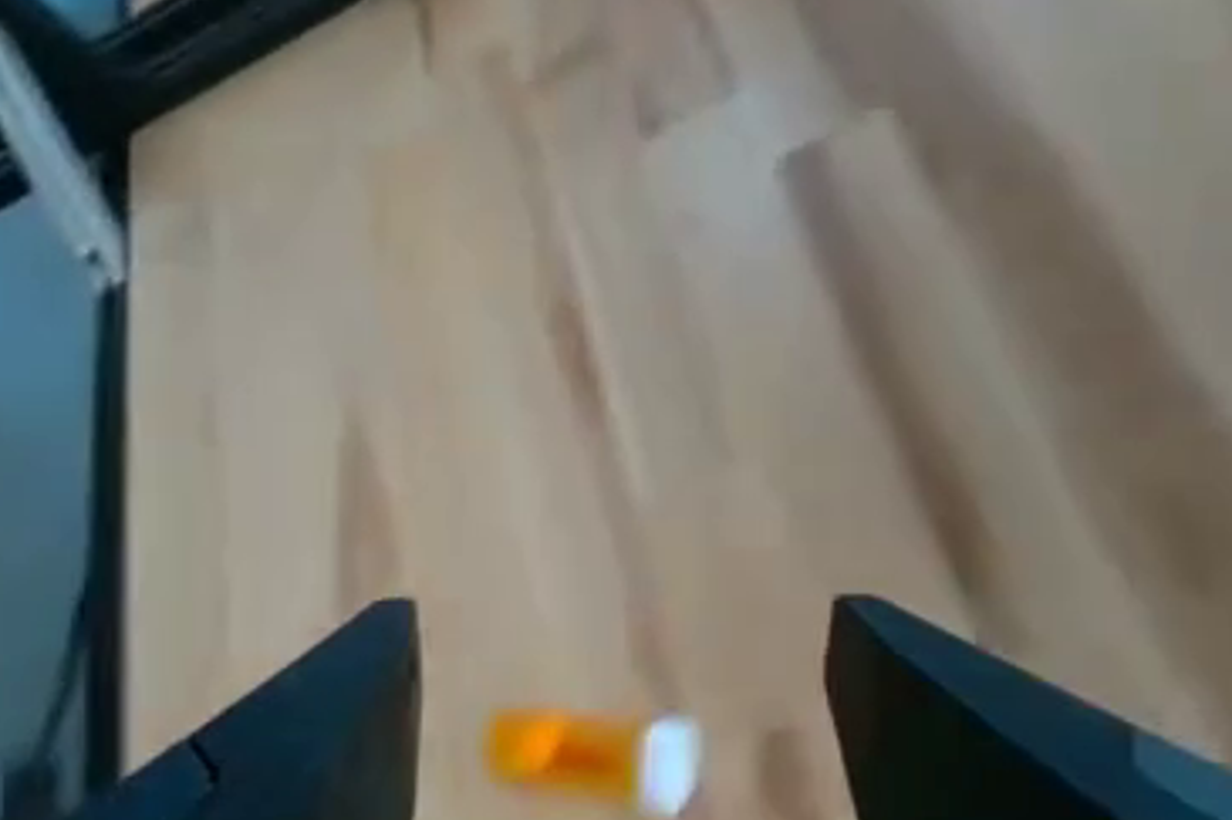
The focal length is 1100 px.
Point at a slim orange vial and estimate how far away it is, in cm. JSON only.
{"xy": [626, 760], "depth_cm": 33.8}
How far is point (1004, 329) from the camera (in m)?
0.35
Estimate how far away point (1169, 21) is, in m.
0.37
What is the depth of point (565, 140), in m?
0.47
